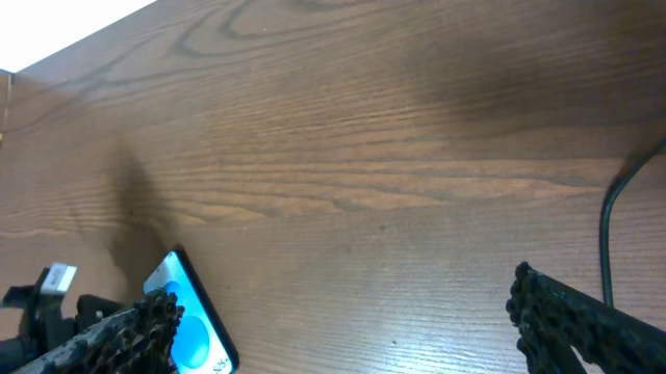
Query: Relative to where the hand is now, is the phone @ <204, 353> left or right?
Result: Left.
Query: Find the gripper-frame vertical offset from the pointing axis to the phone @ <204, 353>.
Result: 9.2 in down.
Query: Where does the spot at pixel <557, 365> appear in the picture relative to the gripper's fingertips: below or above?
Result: Below.
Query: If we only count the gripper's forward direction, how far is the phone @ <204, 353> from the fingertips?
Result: About 6.8 in.
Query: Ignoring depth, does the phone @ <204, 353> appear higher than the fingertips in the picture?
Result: No.
